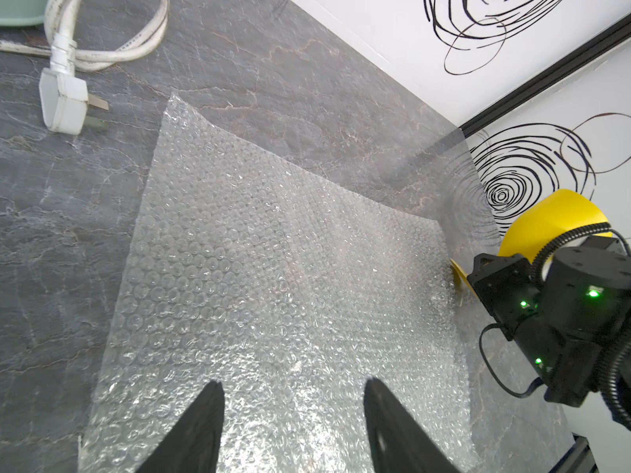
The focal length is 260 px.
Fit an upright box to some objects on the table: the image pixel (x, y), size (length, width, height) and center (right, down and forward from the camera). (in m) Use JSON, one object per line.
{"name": "white power plug", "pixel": [64, 96], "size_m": [0.027, 0.024, 0.034], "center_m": [-0.160, -0.076, 0.155]}

